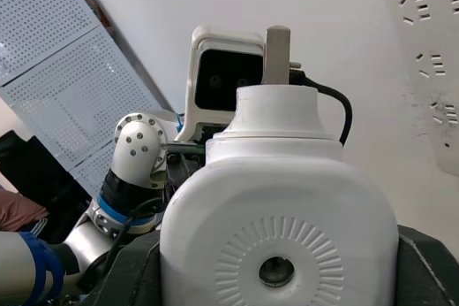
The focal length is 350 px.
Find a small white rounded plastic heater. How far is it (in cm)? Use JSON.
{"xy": [280, 238], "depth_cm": 7.9}
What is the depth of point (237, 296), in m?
0.080
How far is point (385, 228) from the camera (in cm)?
8.0
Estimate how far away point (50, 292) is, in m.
0.323
